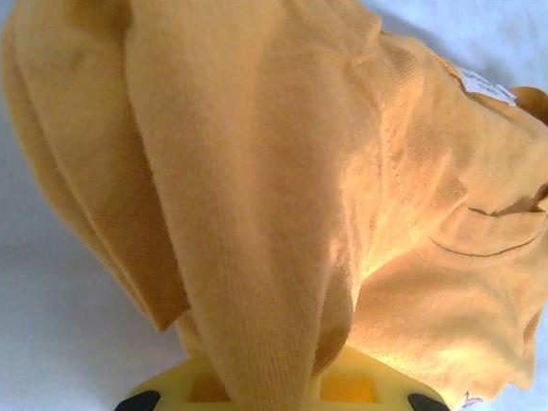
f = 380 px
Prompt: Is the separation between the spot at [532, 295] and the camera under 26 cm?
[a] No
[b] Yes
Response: [b] Yes

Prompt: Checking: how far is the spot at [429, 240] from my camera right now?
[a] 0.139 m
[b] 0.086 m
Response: [a] 0.139 m

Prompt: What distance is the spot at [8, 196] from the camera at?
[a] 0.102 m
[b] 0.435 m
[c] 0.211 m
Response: [a] 0.102 m

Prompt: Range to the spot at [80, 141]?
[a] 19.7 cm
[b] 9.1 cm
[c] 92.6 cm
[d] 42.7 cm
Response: [b] 9.1 cm

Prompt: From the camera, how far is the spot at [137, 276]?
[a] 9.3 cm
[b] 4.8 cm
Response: [a] 9.3 cm

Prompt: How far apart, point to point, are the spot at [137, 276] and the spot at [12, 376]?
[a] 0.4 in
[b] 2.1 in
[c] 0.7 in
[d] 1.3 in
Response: [b] 2.1 in

